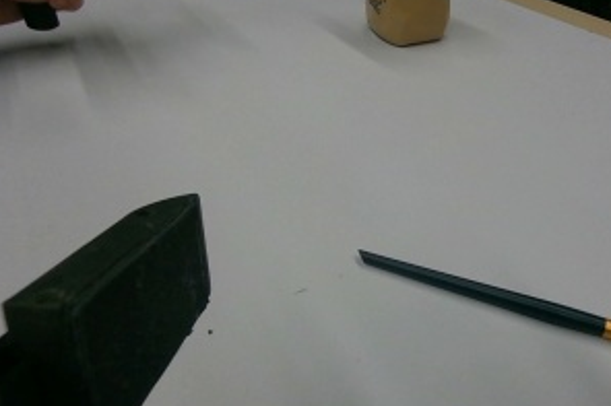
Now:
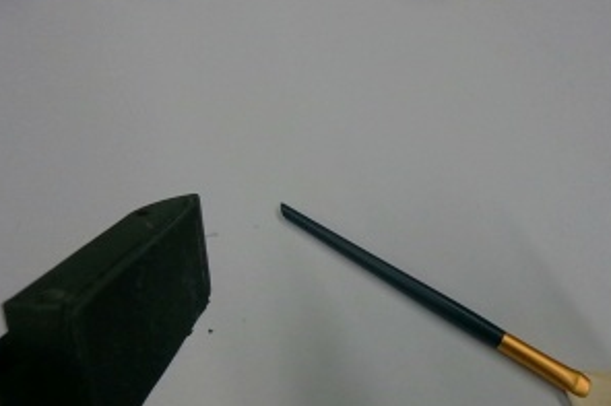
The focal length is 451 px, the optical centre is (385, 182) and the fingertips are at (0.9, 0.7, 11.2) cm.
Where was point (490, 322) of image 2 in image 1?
[590, 313]
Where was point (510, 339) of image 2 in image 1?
out of view
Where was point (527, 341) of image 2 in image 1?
out of view
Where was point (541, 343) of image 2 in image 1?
out of view
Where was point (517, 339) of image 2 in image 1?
out of view
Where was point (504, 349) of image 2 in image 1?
[610, 335]
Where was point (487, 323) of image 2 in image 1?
[587, 314]
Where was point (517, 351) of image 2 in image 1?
out of view
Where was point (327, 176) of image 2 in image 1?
[391, 221]
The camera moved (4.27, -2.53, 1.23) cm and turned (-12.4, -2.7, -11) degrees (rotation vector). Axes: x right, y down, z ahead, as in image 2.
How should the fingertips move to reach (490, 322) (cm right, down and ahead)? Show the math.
Match in image 1: (590, 313)
Lens distortion: small
Without the rotation = (590, 313) rotated by (12.4, 2.7, 11) degrees = (587, 251)
Parallax in x = 587 - 490 = 97 px
Pixels from centre = 587 - 385 = 202 px
Depth = (focal length * move right - pixels from centre * move ahead) / parallax = (451 * 4.27 - 202 * 1.23) / 97 = (1925.77 - 248.46) / 97 = 1677.31 / 97 = 17.3 cm
Right of the camera = (x - centre x) * depth / focal length = (490 - 385) * 17.3 / 451 = 4.0 cm
Down from the camera = (y - centre y) * depth / focal length = (322 - 182) * 17.3 / 451 = 5.4 cm
Offset = (right, down, depth) - fingertips = (4.0, 5.4, 17.3) - (0.9, 0.7, 11.2) = (3.1, 4.7, 6.1) cm
Would closing now pinch that exact spot? no
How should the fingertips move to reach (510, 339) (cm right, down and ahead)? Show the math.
Match in image 1: out of view, so can't triangulate
Depth ≈ 17.1 cm
Right of the camera = (x - centre x) * depth / focal length = (510 - 385) * 17.1 / 451 = 4.7 cm
Down from the camera = (y - centre y) * depth / focal length = (339 - 182) * 17.1 / 451 = 6.0 cm
Offset = (right, down, depth) - fingertips = (4.7, 6.0, 17.1) - (0.9, 0.7, 11.2) = (3.8, 5.3, 5.9) cm
Would closing now pinch that exact spot? no
